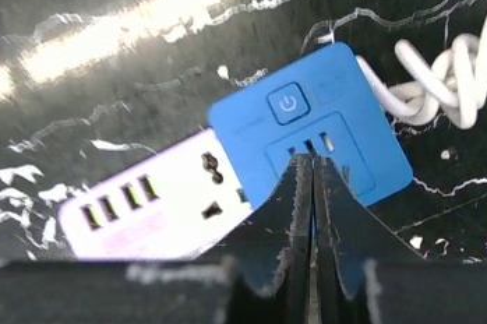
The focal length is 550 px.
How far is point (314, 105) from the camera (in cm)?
20.0
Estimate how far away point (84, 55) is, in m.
0.292
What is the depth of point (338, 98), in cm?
19.9
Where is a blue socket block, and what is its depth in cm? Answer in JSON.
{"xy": [317, 105], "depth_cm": 20.0}
